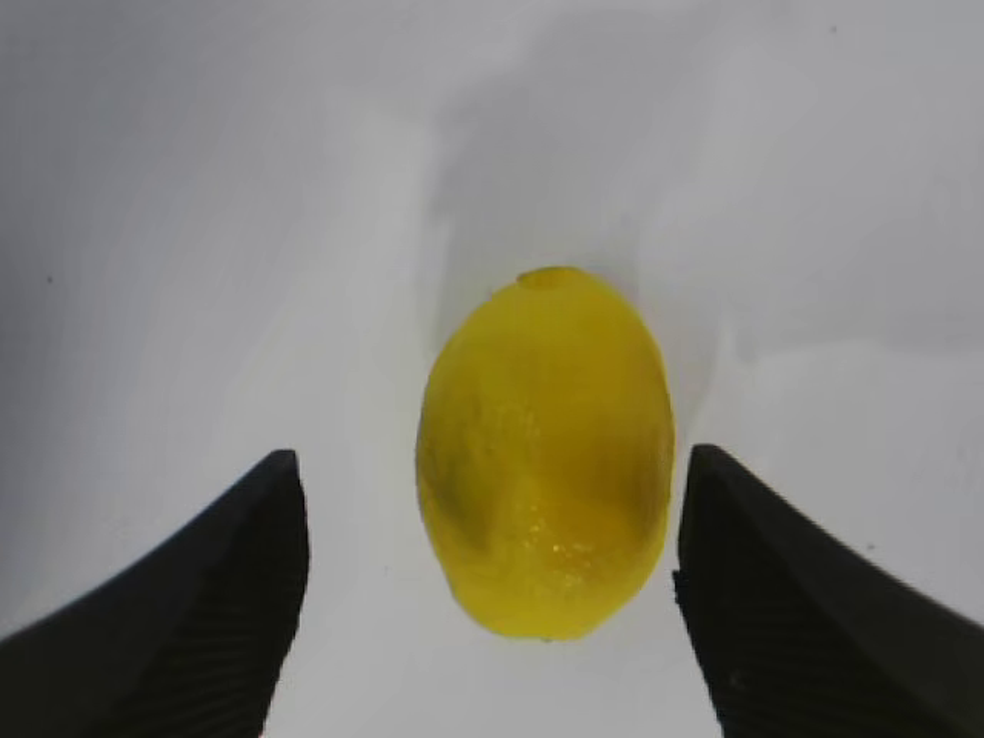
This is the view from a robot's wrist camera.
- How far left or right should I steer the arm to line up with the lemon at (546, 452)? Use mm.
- For the fingers to line up with the lemon at (546, 452), the hand should shift 9 mm right.
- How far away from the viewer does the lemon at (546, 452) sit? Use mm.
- Looking through the camera, the lemon at (546, 452) is about 114 mm away.
